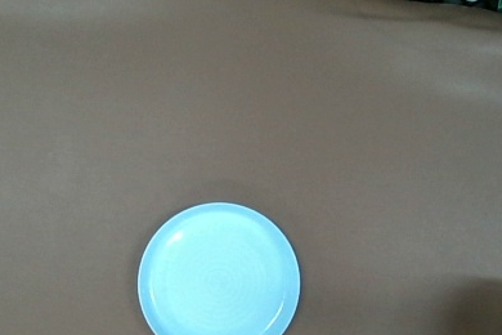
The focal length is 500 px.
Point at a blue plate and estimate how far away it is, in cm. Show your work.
Position in the image: (219, 278)
Opposite edges: (138, 283), (299, 283)
Size in the image = 299 − 138 = 161 px
Actual size ≈ 18.6 cm
Distance = focal length × actual size / size in the image = 500 × 18.6 / 161 = 57.8 cm
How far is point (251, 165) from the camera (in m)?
0.60
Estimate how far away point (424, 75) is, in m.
0.61
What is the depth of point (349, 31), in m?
0.61
